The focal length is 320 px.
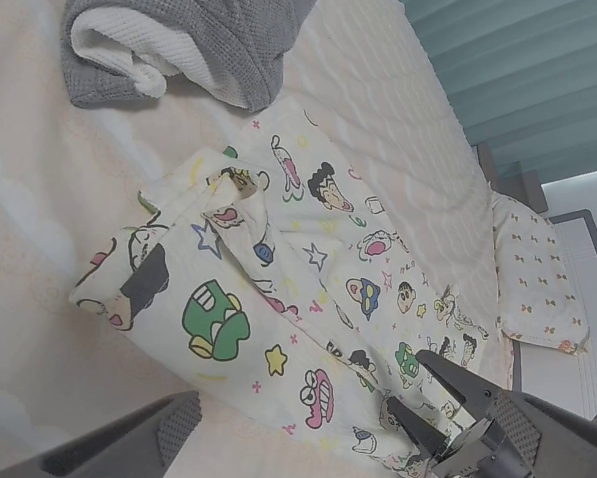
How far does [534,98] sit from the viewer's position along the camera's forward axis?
117.6 centimetres

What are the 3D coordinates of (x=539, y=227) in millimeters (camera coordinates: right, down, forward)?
(1021, -49, 1114)

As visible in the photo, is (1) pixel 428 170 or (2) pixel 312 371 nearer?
(2) pixel 312 371

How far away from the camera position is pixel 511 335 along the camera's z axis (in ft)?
2.846

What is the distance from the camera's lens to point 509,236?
1.036m

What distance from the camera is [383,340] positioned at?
34.7 centimetres

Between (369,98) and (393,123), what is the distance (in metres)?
0.073

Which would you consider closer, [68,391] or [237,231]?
[68,391]

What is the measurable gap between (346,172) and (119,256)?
25.0cm

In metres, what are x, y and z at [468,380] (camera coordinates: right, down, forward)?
(0.126, 0.108, 0.204)

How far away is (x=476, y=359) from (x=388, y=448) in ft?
1.086

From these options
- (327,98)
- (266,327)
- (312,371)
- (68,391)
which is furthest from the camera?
(327,98)

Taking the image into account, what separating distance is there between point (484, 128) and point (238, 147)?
160.4cm

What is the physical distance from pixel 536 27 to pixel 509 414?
1590mm

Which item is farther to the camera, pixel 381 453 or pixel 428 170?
pixel 428 170

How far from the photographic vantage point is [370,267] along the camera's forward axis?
0.351m

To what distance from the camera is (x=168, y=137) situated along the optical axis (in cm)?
20.8

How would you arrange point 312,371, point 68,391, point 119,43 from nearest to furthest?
point 68,391
point 119,43
point 312,371

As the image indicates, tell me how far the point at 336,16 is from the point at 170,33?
0.413 metres

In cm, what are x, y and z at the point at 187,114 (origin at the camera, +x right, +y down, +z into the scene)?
(-8.3, -9.1, 22.2)

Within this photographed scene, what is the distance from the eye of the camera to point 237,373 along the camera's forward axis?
7.52 inches

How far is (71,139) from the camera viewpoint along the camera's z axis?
0.160 meters

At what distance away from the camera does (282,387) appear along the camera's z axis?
216mm
